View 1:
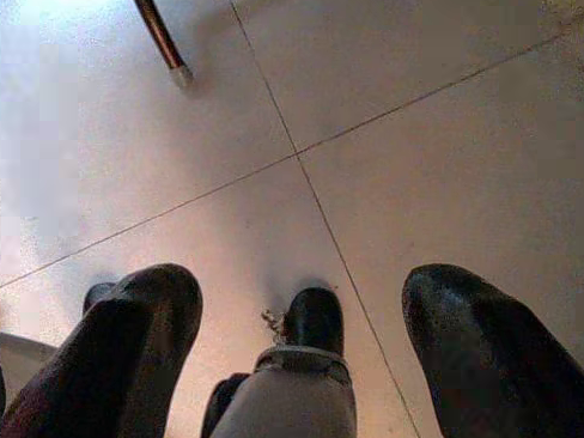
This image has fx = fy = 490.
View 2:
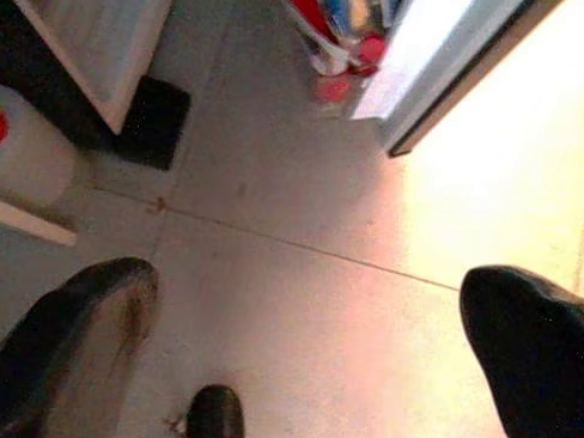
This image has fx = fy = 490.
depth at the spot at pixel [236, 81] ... 26 inches
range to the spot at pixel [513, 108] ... 28 inches
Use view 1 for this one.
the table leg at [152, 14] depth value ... 22 inches
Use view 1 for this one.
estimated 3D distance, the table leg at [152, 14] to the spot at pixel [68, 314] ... 16 inches
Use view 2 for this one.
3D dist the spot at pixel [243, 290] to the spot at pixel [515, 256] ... 15 inches
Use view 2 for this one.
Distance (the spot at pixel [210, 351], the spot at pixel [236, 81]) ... 14 inches
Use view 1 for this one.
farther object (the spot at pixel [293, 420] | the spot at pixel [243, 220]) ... the spot at pixel [243, 220]
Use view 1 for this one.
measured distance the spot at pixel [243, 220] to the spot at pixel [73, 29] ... 14 inches
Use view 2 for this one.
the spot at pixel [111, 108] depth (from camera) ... 23 inches
